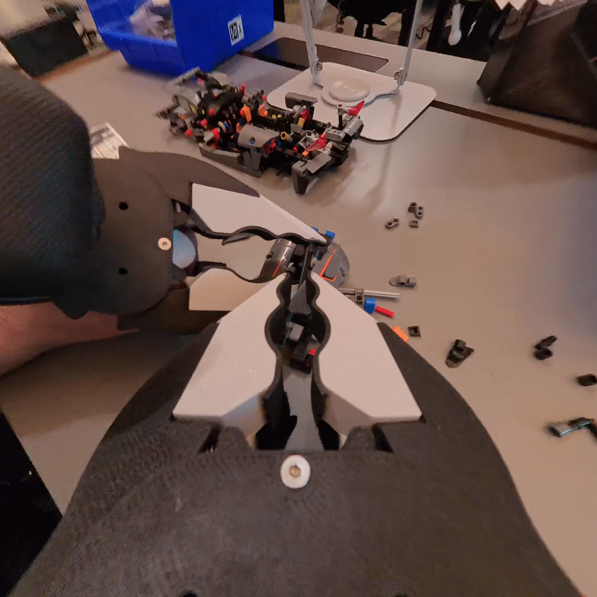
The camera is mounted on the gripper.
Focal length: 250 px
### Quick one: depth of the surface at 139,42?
Approx. 16.9 inches.

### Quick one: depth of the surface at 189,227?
Approx. 6.5 inches.

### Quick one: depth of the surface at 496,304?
Approx. 8.3 inches.

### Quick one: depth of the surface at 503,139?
Approx. 12.5 inches.

